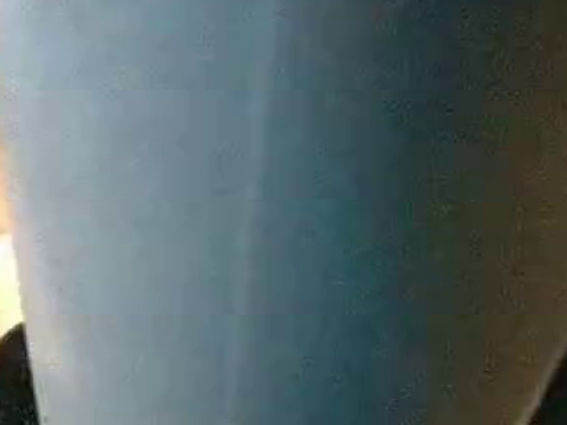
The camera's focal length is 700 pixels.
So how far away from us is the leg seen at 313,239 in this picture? 44 mm from the camera.
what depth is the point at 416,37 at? It's about 39 mm away.
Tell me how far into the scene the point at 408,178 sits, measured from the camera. About 42 mm from the camera.
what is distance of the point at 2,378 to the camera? 82 mm from the camera.
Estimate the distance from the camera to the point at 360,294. Approximately 46 mm.
